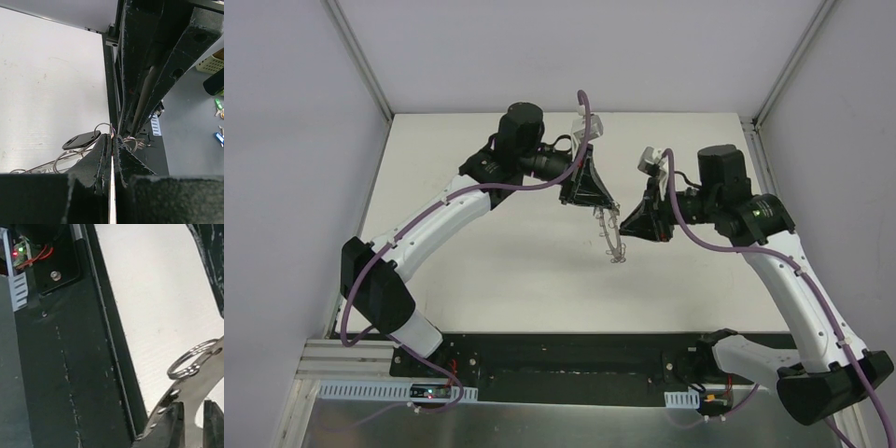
1. what is distance between the surface at column 133, row 350 and the surface at column 145, row 294
[inches]
2.9 inches.
2. Let me know the depth of the surface at column 201, row 306. [inches]
18.2 inches.
3. how far away is the surface at column 145, row 294 from the camera in this shot
[inches]
19.9 inches.
4. Now find how far the surface at column 19, row 408 is from the surface at column 137, row 309. [inches]
8.0 inches.
5. distance the surface at column 95, row 381 and the surface at column 201, row 306
[inches]
6.3 inches.
